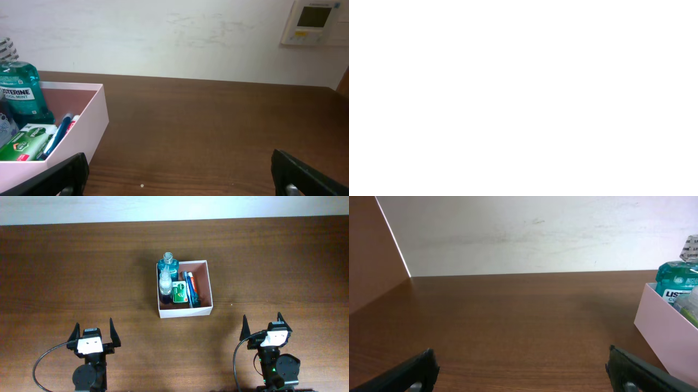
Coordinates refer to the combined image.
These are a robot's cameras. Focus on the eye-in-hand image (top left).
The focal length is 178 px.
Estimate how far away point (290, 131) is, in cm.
39.8
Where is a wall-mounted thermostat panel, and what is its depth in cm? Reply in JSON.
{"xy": [310, 22], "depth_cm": 51.0}
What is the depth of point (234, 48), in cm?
56.7
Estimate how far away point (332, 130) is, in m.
0.408
